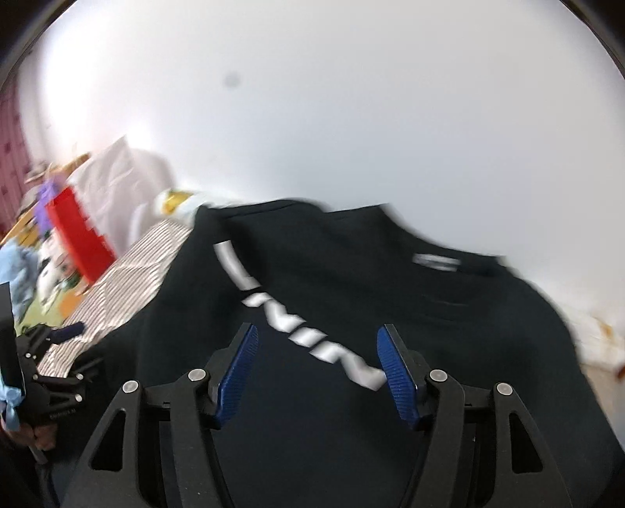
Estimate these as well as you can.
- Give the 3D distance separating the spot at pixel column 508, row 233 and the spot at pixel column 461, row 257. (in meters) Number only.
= 0.075
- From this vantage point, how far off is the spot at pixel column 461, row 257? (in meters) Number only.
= 0.211
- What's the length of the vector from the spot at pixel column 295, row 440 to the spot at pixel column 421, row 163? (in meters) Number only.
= 0.264
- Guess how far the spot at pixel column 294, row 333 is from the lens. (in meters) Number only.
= 0.187
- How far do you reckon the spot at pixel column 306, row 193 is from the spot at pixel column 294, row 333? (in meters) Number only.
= 0.174
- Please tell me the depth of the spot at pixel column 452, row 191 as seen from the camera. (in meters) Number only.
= 0.211
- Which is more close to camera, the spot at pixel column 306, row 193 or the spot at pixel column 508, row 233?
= spot at pixel column 508, row 233
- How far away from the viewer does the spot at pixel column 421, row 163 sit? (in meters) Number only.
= 0.209
